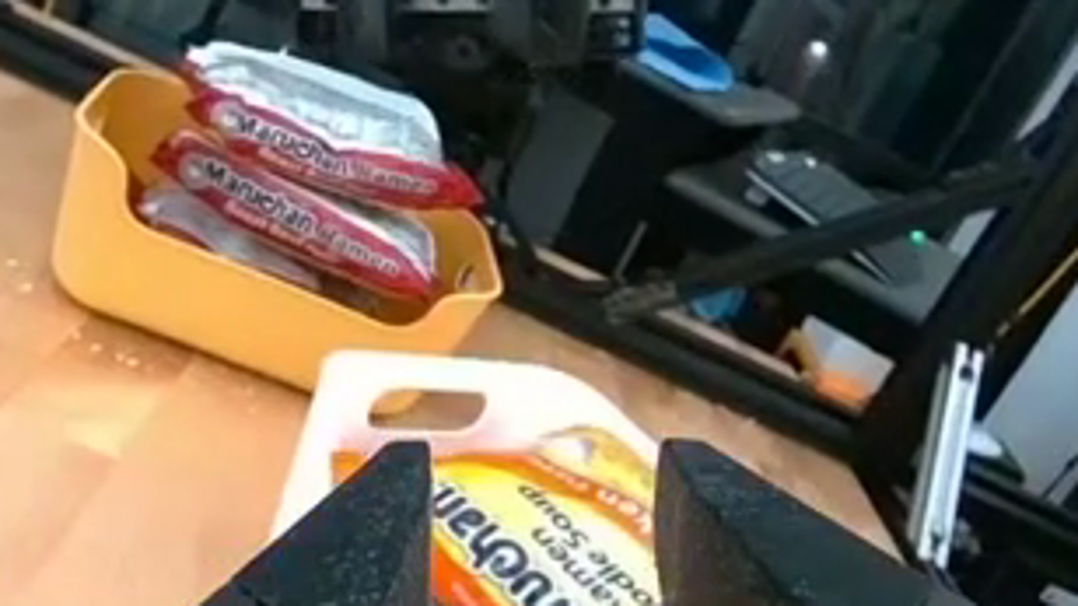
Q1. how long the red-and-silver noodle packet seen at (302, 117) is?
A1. 13.3 cm

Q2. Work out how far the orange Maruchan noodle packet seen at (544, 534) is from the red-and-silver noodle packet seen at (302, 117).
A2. 23.8 cm

